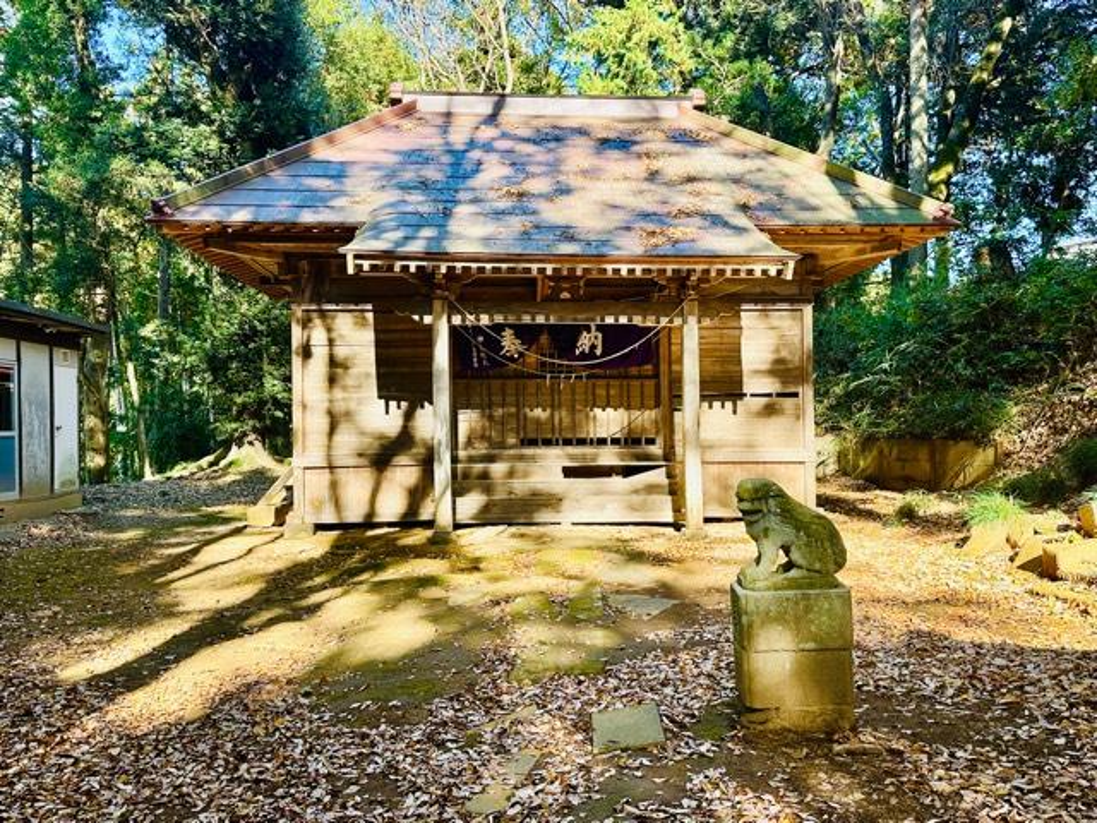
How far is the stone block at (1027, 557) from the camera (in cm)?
628.3
